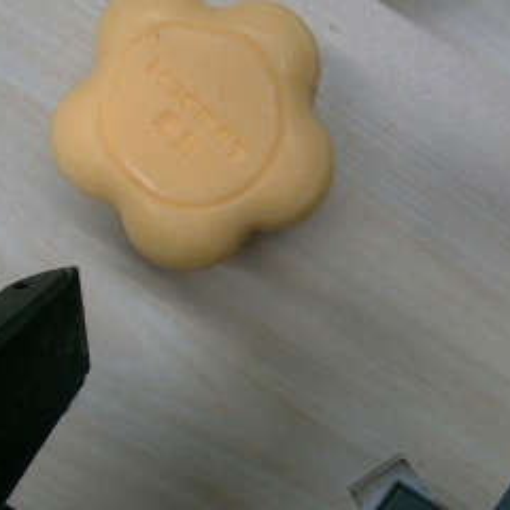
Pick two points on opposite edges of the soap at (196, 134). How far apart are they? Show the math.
True size ≈ 6.0 cm
Edges: (52, 134), (326, 134)
Size in the image = 326 - 52 = 274 px
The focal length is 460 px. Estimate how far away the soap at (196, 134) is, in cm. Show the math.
Distance from the camera = focal length * true size / size in the image = 460 * 6.0 / 274 = 10.1 cm
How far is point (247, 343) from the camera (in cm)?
14.0
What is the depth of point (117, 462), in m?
0.142
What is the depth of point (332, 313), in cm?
14.0
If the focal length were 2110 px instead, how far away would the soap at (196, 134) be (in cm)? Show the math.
Distance from the camera = focal length * true size / size in the image = 2110 * 6.0 / 274 = 46.2 cm
